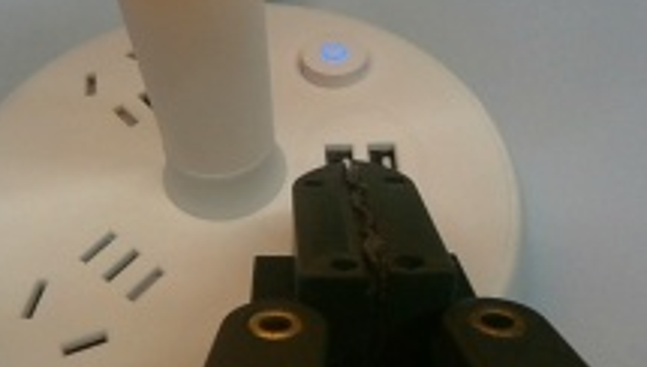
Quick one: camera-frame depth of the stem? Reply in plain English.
Relative to the camera, the stem sits at a depth of 9.0 centimetres.

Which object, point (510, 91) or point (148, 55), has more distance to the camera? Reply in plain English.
Looking at point (510, 91) and point (148, 55), the one further back is point (510, 91).

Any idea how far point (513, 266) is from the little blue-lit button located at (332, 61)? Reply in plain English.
Going straight from point (513, 266) to the little blue-lit button located at (332, 61) covers 6.0 centimetres.

